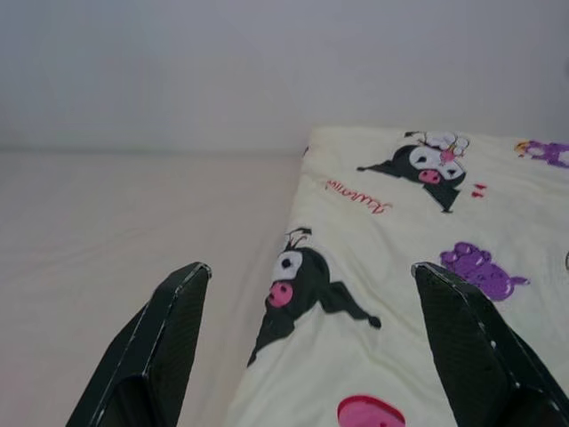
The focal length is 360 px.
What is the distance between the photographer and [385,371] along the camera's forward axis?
0.42 metres

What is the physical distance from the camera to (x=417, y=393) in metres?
0.39

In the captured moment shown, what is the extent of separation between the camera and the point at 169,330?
3.09 inches

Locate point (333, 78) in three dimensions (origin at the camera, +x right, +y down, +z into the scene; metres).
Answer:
(0.107, -0.313, 0.845)

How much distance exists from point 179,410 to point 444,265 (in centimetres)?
53.2

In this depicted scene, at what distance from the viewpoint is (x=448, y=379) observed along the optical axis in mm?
87

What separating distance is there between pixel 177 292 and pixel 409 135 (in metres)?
0.84

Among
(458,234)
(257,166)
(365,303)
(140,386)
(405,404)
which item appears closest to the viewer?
(140,386)

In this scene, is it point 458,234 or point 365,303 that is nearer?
point 365,303

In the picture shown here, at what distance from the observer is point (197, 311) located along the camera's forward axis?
0.341 ft

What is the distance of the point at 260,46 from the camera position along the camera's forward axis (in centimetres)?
83.2

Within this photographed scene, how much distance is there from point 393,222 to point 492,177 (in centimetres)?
25.1

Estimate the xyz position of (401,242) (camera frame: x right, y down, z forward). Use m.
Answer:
(0.187, 0.048, 0.597)

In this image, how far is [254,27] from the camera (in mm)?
814

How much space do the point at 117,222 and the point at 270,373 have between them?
1.752 feet

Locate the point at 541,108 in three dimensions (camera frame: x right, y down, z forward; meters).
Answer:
(0.580, -0.237, 0.823)

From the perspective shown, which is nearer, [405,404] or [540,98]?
[405,404]

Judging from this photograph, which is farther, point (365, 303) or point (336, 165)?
point (336, 165)

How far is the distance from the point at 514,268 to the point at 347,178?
0.35 meters

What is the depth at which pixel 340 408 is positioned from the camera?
1.252 ft

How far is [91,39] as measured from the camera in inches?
34.11

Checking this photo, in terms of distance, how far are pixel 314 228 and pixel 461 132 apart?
0.46m

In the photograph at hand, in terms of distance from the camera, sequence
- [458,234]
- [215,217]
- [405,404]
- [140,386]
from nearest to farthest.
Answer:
[140,386] < [405,404] < [458,234] < [215,217]
